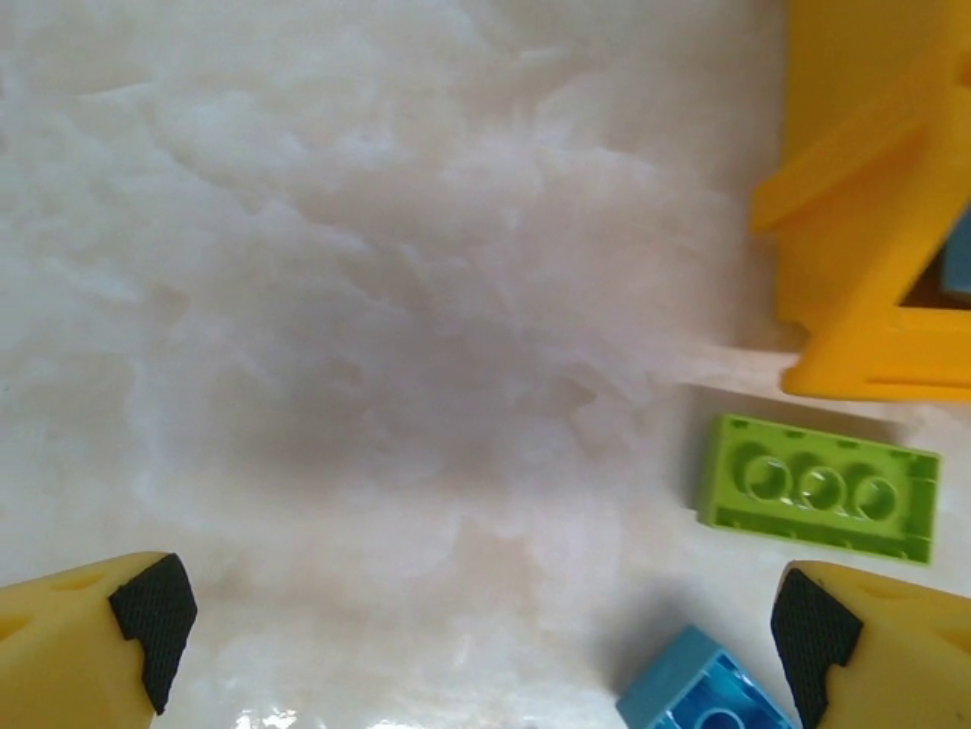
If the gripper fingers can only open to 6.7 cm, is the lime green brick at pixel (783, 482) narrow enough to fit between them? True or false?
True
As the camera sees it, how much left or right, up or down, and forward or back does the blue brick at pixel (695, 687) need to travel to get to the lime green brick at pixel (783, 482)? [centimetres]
Right by 3.0 cm, then up by 5.0 cm, then forward by 1.4 cm
